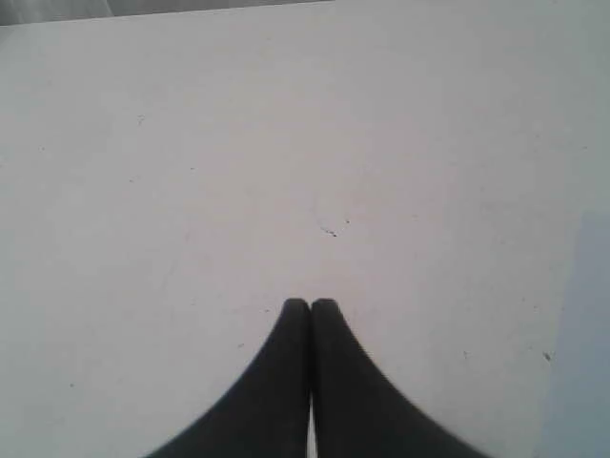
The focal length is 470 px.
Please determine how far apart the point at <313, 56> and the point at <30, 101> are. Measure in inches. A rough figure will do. Roughly 13 inches in a straight line.
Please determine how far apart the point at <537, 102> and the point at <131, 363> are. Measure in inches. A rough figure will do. Roughly 15 inches in a straight line.
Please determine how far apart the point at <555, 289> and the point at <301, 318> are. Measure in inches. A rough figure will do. Roughly 9 inches in a straight line.
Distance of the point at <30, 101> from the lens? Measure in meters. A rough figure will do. It's about 0.53 meters away.
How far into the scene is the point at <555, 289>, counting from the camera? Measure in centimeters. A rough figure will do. I'd estimate 27 centimeters.
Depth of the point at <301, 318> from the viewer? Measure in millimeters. About 103 millimeters from the camera.
